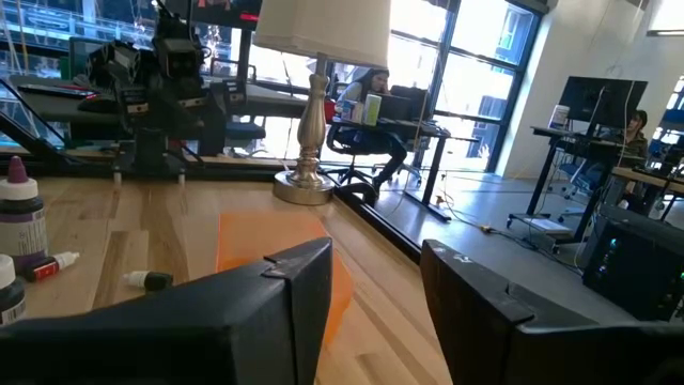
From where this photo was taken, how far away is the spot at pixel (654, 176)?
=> 236.5 cm.
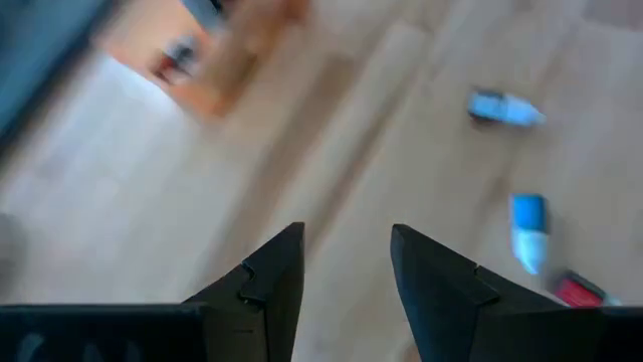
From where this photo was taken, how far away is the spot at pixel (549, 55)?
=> 25.9 cm.
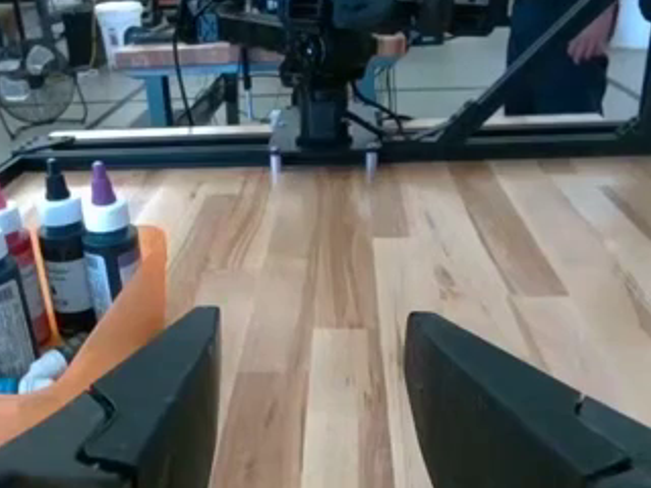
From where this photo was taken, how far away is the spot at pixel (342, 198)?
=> 65.9 cm.
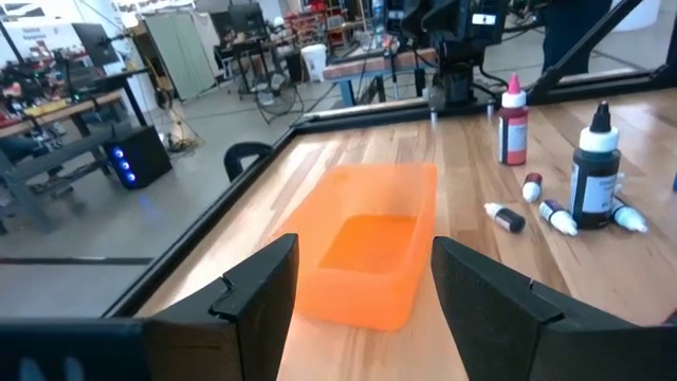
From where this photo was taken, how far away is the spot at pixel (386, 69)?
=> 163.8 cm.
